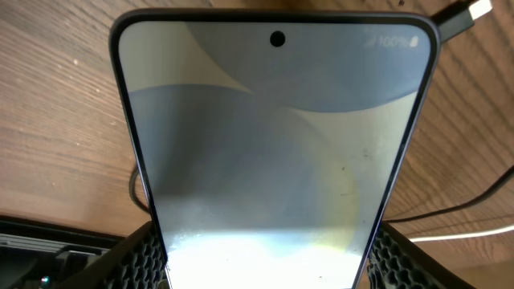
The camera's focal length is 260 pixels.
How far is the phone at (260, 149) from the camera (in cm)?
7.1
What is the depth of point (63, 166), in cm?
21.3
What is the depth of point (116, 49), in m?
0.059
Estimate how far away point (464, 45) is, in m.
0.129
